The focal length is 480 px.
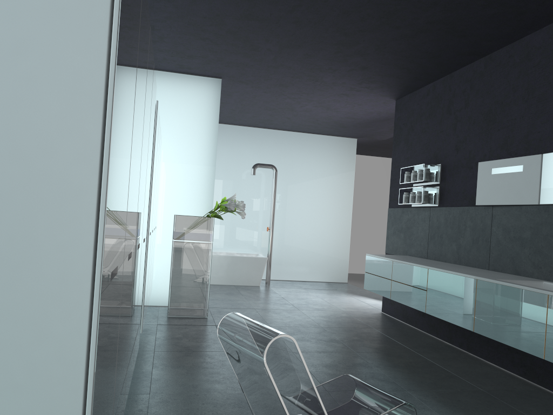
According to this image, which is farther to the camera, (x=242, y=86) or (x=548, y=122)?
(x=242, y=86)

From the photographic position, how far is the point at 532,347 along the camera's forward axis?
13.3ft

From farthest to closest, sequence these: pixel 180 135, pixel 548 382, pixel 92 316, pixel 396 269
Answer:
pixel 180 135 → pixel 396 269 → pixel 548 382 → pixel 92 316

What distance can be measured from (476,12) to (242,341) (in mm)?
4182

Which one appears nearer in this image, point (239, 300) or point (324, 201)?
point (239, 300)

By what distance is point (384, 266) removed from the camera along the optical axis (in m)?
6.87

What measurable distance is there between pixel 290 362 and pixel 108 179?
1963 mm

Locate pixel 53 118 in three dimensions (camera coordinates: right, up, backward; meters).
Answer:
(-0.62, 0.28, -1.33)

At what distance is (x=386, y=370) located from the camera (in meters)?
5.09

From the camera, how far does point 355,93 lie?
828 cm

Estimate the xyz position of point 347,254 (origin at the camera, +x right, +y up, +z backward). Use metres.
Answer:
(1.85, -0.96, -12.47)

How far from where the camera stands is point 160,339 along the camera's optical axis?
5.72 m

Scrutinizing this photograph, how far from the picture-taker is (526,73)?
5393mm

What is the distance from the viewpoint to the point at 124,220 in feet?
6.38

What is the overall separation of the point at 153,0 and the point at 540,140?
4420 millimetres

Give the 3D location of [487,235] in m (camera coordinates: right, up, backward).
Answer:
(2.57, -0.21, -5.83)

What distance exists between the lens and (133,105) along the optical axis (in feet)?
6.57

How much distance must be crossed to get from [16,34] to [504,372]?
18.5 feet

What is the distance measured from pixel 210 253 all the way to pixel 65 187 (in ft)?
19.0

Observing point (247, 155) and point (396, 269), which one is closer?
point (396, 269)

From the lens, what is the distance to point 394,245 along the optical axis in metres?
8.19

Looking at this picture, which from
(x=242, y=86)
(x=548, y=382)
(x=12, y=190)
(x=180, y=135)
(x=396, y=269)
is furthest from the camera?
(x=242, y=86)

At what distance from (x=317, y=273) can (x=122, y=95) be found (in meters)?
11.0
